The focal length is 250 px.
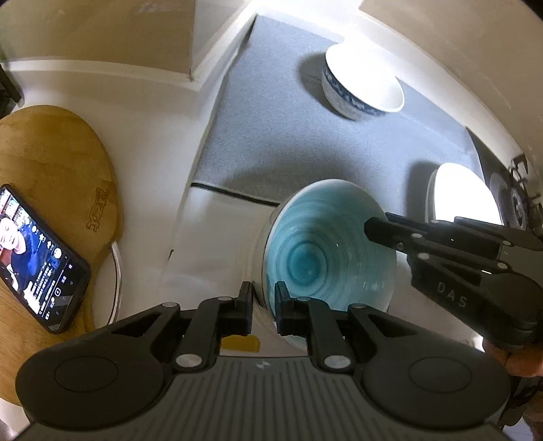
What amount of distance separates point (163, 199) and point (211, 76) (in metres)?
0.132

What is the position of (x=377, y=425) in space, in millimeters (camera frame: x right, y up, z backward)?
(22, -40, -35)

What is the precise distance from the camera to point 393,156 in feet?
1.006

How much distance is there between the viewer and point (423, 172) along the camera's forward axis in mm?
318

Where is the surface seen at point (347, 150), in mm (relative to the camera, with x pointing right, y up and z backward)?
(95, 92, -286)

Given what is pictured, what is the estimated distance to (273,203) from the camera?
245mm

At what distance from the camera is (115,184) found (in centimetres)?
19.9

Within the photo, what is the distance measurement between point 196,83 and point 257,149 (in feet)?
0.303

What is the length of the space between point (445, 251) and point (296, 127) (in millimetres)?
211

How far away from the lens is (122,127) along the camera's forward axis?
0.222m

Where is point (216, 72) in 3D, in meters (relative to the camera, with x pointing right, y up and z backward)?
(-0.056, 0.166, -0.232)

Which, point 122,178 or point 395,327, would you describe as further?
point 122,178

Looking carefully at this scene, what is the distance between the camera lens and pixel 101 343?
58 millimetres

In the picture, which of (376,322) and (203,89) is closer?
(376,322)

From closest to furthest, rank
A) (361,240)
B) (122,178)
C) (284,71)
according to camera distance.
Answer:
(361,240) < (122,178) < (284,71)

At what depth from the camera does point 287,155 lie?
262mm

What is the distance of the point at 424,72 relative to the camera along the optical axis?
40.9cm

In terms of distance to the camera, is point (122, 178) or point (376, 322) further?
point (122, 178)

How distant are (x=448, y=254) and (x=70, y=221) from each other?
0.286 meters

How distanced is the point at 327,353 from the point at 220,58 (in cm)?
27.3

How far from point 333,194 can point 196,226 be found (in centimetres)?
12.1

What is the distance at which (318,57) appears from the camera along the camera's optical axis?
307 millimetres

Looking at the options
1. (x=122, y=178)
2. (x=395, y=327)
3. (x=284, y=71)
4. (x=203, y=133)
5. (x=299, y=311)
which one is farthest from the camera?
(x=284, y=71)
